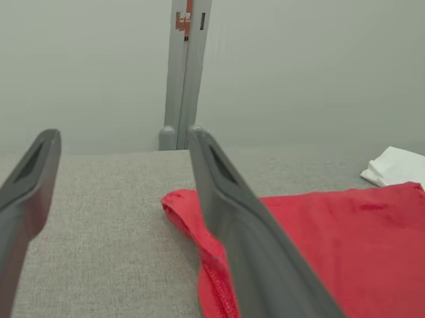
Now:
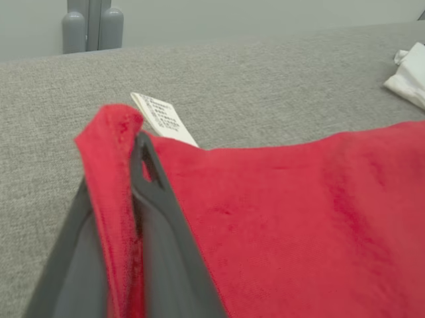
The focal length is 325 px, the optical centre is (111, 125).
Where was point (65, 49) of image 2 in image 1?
[159, 151]
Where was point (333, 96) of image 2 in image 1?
[324, 179]
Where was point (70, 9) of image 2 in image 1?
[166, 125]
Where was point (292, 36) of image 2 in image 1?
[311, 147]
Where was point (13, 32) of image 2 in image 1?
[125, 138]
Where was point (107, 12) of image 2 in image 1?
[192, 127]
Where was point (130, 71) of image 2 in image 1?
hidden
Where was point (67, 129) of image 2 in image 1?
[172, 181]
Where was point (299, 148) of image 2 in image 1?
[290, 198]
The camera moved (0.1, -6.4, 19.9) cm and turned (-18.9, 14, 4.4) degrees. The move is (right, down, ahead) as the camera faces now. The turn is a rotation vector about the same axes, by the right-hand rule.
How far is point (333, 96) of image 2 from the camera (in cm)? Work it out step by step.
Match in image 1: (324, 179)
Lens distortion: small
Corrected for the turn = (324, 179) rotated by (18.9, -14, -4.4) degrees = (224, 58)
Disparity in x = 224 − 333 = -109 px
Pixels from centre = 224 − 111 = 113 px
Depth = (focal length × move right − pixels from centre × move ahead) ÷ disparity = (325 × 0.1 − 113 × 19.9) ÷ (-109) = (32.5 − 2248.7) ÷ (-109) = -2216.2 ÷ (-109) = 20.3 cm
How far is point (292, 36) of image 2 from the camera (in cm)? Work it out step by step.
Match in image 1: (311, 147)
Lens distortion: small
Corrected for the turn = (311, 147) rotated by (18.9, -14, -4.4) degrees = (216, 29)
Disparity in x = 216 − 292 = -76 px
Pixels from centre = 216 − 111 = 105 px
Depth = (focal length × move right − pixels from centre × move ahead) ÷ disparity = (325 × 0.1 − 105 × 19.9) ÷ (-76) = (32.5 − 2089.5) ÷ (-76) = -2057 ÷ (-76) = 27.1 cm
